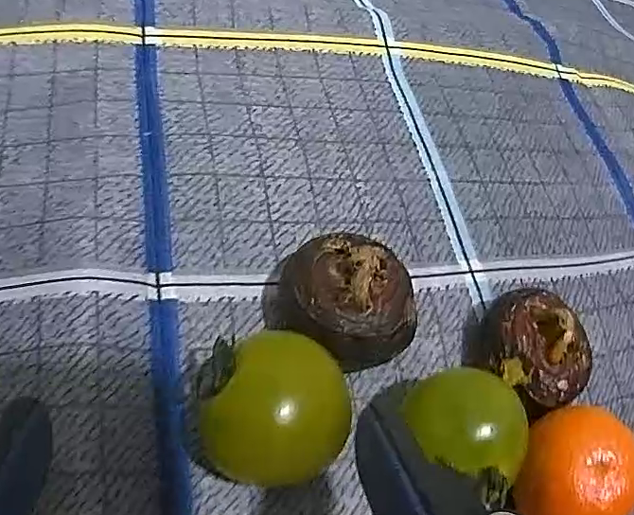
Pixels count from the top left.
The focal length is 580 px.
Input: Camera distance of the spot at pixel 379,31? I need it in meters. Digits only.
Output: 0.252
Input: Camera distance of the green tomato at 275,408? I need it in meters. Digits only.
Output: 0.121
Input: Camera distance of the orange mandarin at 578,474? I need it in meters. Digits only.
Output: 0.136
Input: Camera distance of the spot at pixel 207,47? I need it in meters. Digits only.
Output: 0.217
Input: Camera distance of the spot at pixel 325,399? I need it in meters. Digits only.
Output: 0.127
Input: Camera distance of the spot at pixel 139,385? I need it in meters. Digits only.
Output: 0.144
